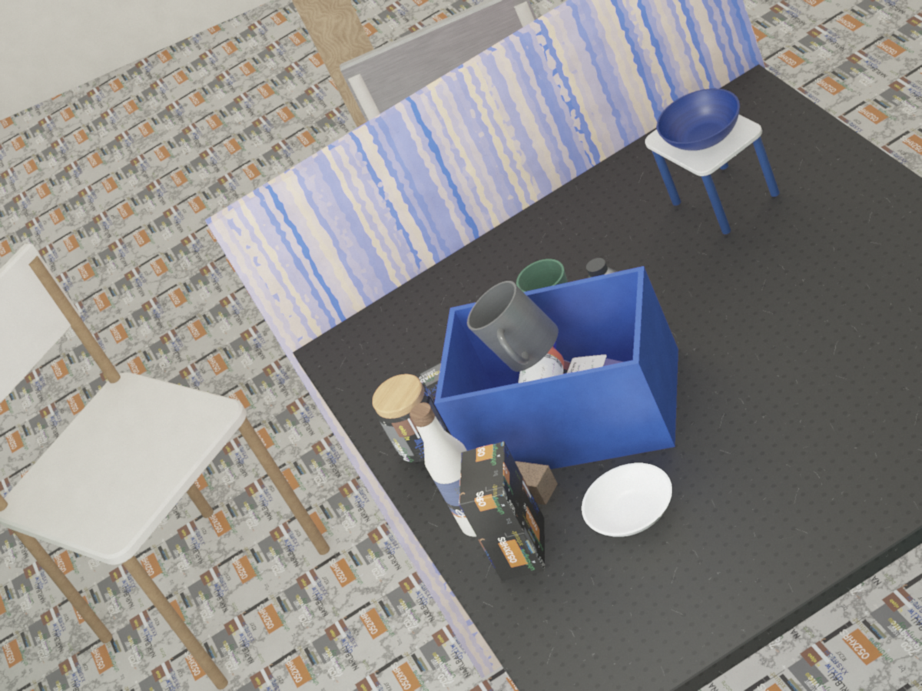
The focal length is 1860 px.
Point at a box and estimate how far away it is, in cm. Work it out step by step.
Location: (502, 511)
Endpoints: (469, 449), (533, 573)
Span in pixels = √((533 - 469)² + (573 - 449)²) = 140 px
Physical span ≈ 19.2 cm
Depth = focal length × physical span / span in pixels = 1860 × 19.2 / 140 = 255.1 cm
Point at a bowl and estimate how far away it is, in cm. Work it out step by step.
Location: (699, 119)
Endpoints: (662, 138), (738, 100)
Span in pixels = √((738 - 662)² + (138 - 100)²) = 85 px
Physical span ≈ 13.1 cm
Depth = focal length × physical span / span in pixels = 1860 × 13.1 / 85 = 286.7 cm
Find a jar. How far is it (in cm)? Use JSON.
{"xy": [397, 417], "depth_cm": 273.0}
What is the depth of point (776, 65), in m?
4.803
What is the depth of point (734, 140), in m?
2.854
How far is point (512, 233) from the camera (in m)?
3.121
